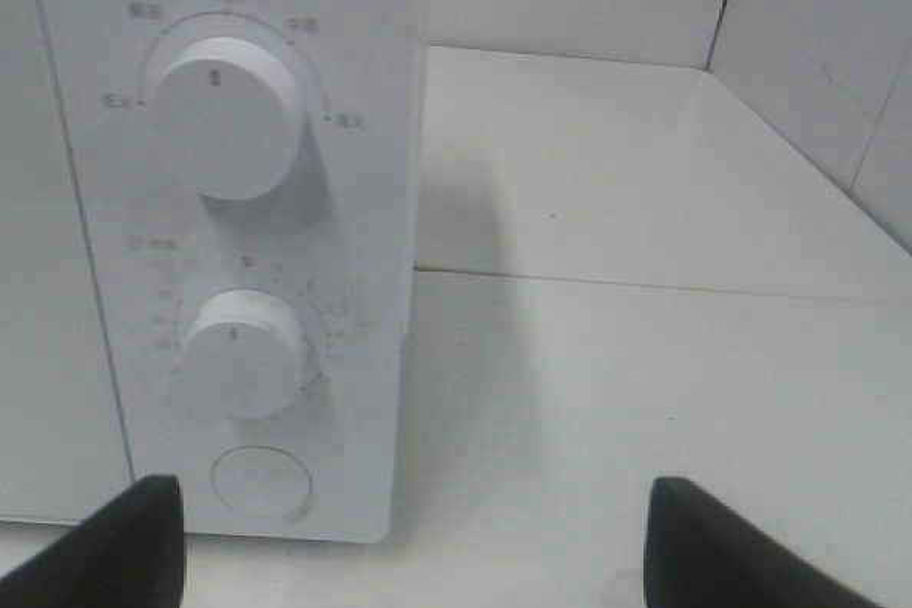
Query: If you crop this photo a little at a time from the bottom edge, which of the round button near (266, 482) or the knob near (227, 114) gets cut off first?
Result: The round button
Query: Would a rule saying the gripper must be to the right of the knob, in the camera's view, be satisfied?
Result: Yes
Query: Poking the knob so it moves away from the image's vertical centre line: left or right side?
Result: Right
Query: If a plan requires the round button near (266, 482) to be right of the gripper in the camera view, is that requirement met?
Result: No
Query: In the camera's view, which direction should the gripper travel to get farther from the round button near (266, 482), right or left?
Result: Right
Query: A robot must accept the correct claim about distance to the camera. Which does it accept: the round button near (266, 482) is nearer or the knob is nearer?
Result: The knob is nearer
